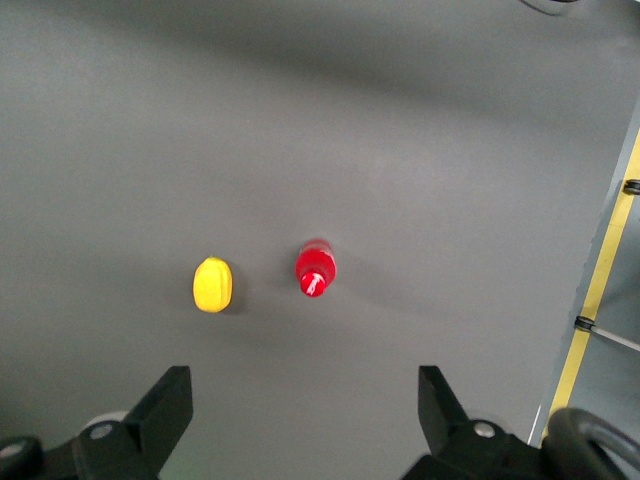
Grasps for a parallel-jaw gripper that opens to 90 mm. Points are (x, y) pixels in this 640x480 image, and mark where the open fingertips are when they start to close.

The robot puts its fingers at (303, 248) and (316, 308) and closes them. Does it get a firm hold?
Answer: Yes

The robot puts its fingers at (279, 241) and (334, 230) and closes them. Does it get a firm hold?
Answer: No

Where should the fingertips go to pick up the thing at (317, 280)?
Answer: [[285, 277], [340, 269]]

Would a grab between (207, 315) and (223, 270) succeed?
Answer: No

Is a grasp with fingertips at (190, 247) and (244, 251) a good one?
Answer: No

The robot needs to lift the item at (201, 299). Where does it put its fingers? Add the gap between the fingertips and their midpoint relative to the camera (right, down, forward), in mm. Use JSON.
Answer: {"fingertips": [[192, 286], [239, 280]], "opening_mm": 71, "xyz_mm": [-160, 63, 567]}

